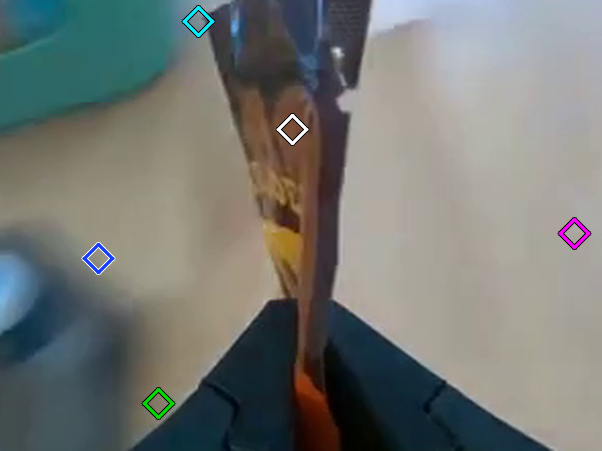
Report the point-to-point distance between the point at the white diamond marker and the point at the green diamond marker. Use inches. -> 10 in
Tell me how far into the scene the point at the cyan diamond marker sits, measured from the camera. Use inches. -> 16 in
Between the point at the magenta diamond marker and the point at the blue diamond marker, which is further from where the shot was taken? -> the point at the blue diamond marker
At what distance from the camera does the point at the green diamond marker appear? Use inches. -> 12 in
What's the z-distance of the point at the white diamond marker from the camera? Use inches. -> 3 in
